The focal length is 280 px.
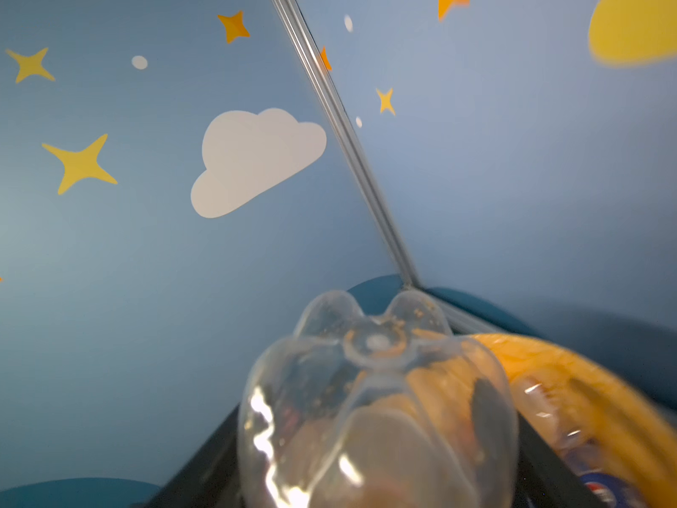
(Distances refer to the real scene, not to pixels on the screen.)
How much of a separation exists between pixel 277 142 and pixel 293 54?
0.542ft

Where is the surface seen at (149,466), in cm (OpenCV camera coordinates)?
(-36.9, 39.0, 63.3)

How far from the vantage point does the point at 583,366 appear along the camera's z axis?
24.3 cm

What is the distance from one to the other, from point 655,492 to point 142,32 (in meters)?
0.801

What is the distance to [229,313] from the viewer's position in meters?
0.622

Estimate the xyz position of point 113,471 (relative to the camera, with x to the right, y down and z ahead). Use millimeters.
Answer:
(-418, 380, 609)

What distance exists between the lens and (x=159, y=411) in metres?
0.616

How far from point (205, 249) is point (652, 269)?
2.191 ft

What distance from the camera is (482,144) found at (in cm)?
36.6

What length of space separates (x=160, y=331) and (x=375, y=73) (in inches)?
23.05

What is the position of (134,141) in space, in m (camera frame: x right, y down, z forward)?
(-0.339, -0.179, 0.498)

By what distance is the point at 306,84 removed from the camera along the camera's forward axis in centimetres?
57.6

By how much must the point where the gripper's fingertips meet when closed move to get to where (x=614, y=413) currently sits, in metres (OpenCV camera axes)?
(0.229, 0.084, 0.137)

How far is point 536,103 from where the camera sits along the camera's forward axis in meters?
0.280

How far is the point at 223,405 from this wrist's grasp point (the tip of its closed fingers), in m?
0.668

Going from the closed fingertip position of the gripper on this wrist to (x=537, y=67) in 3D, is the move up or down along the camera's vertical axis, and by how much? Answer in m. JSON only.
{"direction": "up", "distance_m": 0.219}

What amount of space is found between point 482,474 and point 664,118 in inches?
12.39

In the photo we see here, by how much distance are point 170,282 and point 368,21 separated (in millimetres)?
540

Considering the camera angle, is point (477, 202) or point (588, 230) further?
point (477, 202)

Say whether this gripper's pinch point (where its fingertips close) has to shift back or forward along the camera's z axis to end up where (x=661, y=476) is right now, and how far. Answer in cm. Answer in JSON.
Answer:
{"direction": "forward", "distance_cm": 11.1}

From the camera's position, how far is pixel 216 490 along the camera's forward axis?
7.2cm

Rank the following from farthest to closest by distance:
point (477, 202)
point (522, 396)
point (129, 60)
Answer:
point (129, 60) > point (477, 202) > point (522, 396)

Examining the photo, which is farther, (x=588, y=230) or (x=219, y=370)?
(x=219, y=370)

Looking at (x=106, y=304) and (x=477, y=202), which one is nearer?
(x=477, y=202)

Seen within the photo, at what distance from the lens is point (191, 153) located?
0.533 metres

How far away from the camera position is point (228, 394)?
0.661 meters

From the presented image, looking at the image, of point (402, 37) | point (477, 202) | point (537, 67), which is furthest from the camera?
point (477, 202)
